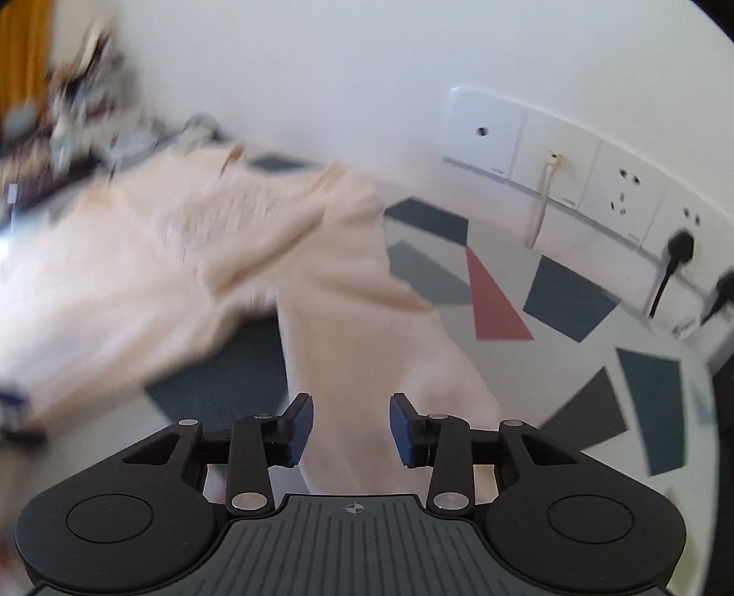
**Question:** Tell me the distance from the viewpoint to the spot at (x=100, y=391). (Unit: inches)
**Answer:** Roughly 7.1 inches from the viewpoint.

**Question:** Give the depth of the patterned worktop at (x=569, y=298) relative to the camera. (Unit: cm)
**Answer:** The camera is 29.9 centimeters from the patterned worktop at (x=569, y=298).

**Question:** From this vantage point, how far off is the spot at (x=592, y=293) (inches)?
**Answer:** It's roughly 12.2 inches from the lens.

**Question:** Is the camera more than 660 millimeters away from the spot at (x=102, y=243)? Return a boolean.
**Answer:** false

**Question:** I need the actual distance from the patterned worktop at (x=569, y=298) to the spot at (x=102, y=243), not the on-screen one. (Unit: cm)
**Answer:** Looks like 48.3 centimeters.

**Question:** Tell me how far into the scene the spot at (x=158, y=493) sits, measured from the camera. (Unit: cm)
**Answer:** That's 5.2 centimeters.

